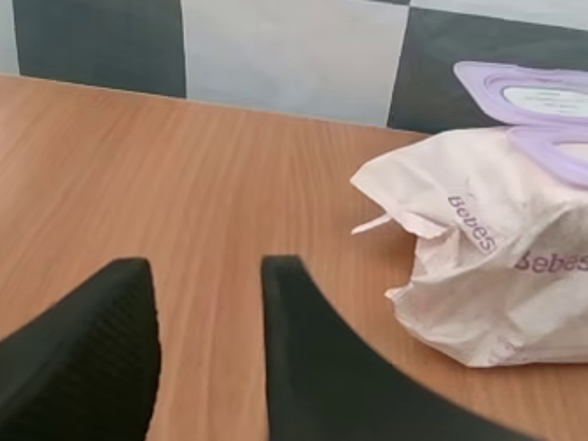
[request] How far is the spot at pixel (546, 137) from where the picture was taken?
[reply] That's 29.1cm.
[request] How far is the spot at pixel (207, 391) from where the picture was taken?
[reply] That's 27.3cm.
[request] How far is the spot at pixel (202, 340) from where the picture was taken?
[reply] That's 29.3cm.
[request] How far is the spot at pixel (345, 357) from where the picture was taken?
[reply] That's 7.9cm.
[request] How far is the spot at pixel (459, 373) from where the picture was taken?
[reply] That's 29.1cm.
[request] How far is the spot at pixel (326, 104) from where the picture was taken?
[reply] That's 45.6cm.
